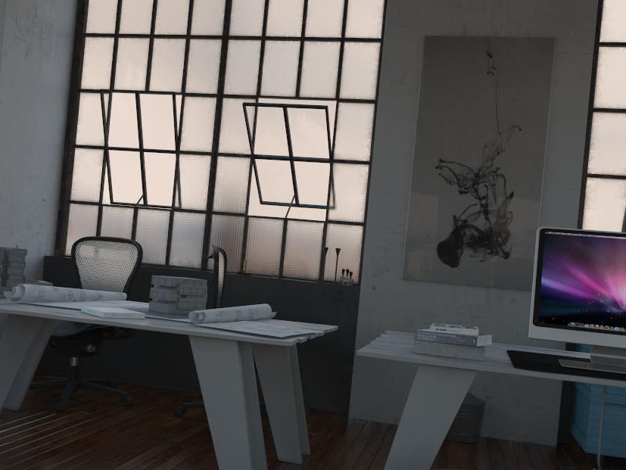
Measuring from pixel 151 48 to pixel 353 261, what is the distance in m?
2.33

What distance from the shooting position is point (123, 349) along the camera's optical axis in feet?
16.7

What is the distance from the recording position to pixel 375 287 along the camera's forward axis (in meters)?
4.55

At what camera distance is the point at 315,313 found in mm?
4787

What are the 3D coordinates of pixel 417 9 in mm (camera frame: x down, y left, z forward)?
(-1522, -706, 4627)

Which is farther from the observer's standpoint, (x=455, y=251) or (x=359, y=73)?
(x=359, y=73)

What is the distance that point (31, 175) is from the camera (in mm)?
5064

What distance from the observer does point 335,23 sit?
507cm

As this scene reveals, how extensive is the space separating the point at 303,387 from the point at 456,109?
7.19 feet

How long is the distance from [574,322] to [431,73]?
235cm

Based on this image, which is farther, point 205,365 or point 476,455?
point 476,455

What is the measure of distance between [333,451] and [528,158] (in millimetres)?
2248

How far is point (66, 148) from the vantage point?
5.44 meters

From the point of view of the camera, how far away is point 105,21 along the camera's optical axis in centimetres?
548

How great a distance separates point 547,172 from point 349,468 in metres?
2.31

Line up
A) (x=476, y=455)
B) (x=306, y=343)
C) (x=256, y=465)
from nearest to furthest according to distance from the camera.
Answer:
(x=256, y=465) < (x=476, y=455) < (x=306, y=343)

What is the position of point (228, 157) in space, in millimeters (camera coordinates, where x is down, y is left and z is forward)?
(-595, 644, 5180)

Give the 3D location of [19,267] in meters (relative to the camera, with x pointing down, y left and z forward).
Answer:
(0.17, 1.54, 3.51)

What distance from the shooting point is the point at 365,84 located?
4994 mm

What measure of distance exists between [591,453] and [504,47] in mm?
2661

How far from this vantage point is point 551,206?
4.35 m

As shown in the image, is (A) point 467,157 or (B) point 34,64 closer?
(A) point 467,157

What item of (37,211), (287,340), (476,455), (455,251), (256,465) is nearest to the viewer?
(287,340)
